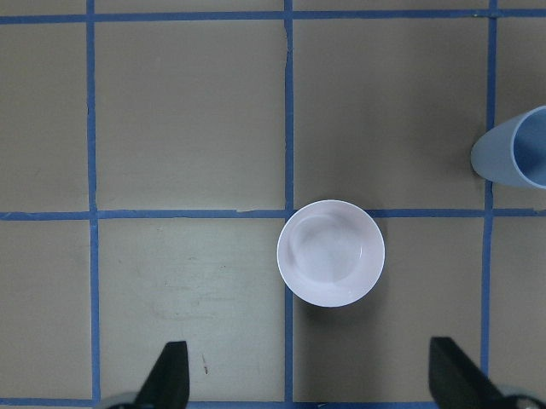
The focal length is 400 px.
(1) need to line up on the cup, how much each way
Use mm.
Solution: 208 to the right and 81 up
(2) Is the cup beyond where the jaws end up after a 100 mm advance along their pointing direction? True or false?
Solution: true
